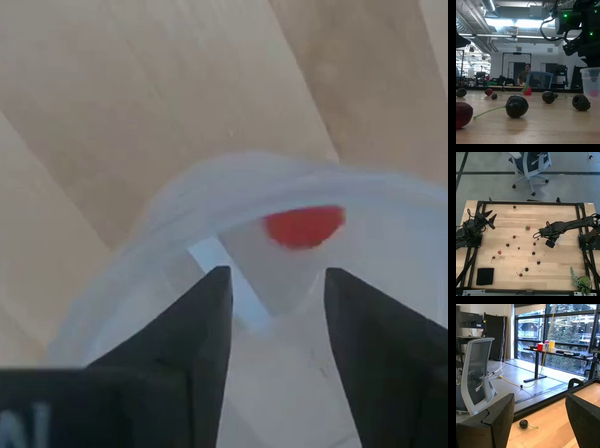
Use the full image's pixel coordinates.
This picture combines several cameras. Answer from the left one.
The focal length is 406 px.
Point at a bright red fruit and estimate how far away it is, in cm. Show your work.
Pixel: (302, 227)
Edges: (268, 235), (344, 220)
Apparent span = sqrt((344 - 268)^2 + (235 - 220)^2) = 77 px
Real span: about 3.1 cm
Depth = focal length * real span / apparent span = 406 * 3.1 / 77 = 16.3 cm
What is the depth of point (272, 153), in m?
0.150
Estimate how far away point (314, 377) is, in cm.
19.2
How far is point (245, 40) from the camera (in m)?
0.134
